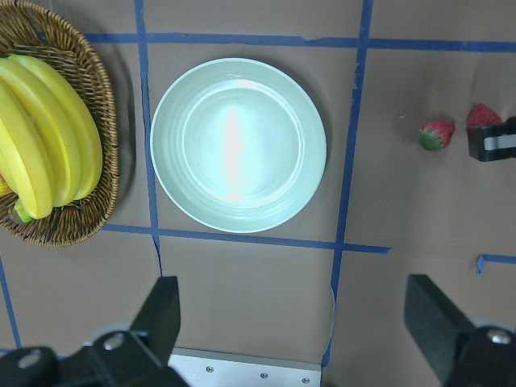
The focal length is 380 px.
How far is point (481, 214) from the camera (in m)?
0.435
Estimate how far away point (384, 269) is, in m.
0.474
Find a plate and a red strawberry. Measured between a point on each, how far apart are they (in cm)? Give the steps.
Plate: at (239, 140), depth ≈ 43.2 cm
Red strawberry: at (436, 133), depth ≈ 38.3 cm
Difference across the image ≈ 20.4 cm
Depth difference = 43.2 - 38.3 = 4.9 cm
Straight-line distance = √(difference across the image² + depth difference²) = √(20.4² + 4.9²) = 21.0 cm
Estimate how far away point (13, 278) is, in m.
0.548
